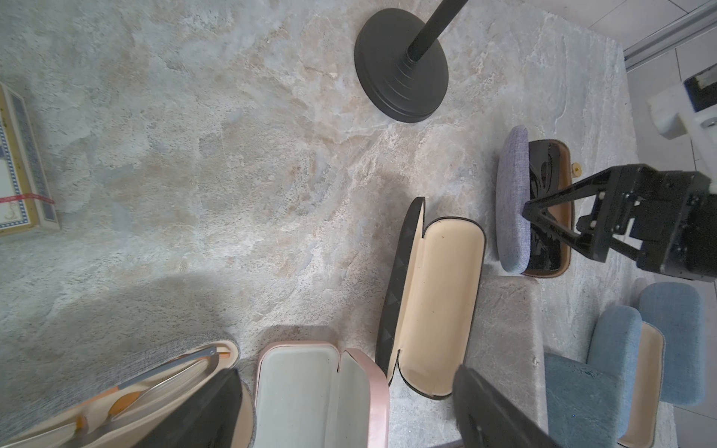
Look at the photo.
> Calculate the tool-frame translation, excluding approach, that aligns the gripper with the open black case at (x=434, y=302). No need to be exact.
9 cm to the right / 9 cm down.
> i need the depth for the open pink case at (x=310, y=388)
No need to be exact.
21 cm.
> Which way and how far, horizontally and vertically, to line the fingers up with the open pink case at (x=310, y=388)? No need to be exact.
3 cm to the left / 11 cm down.
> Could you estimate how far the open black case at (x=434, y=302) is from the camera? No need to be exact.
26 cm.
